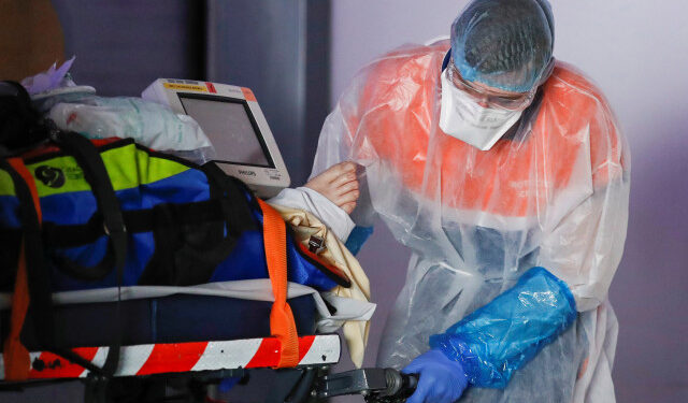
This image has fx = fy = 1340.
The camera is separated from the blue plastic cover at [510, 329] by 2494 mm.
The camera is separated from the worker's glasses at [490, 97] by 2482 mm.
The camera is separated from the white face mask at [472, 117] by 2506 mm.
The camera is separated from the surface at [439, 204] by 2613 mm.
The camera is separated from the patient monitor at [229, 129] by 2677 mm.
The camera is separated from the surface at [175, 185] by 2168 mm.
